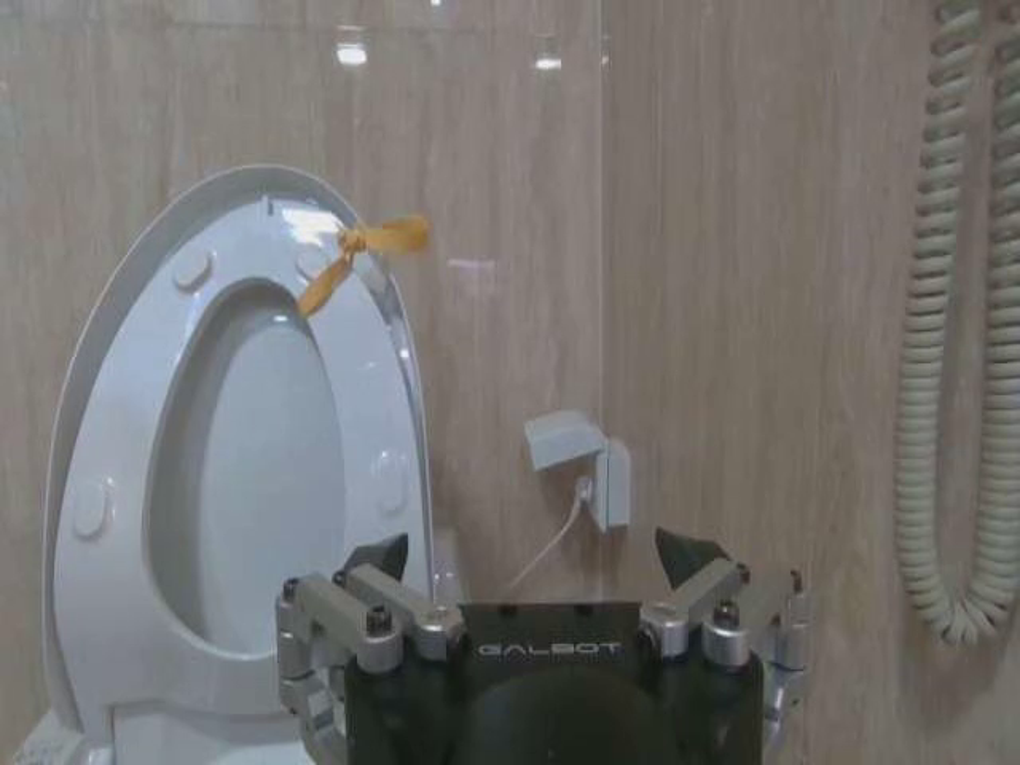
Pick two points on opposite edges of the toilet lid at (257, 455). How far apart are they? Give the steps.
Real span ≈ 37.9 cm
Edge pixels: (51, 455), (424, 455)
Span in the image = 424 - 51 = 373 px
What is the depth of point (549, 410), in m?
0.903
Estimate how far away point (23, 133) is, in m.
0.778
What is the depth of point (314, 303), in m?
0.566
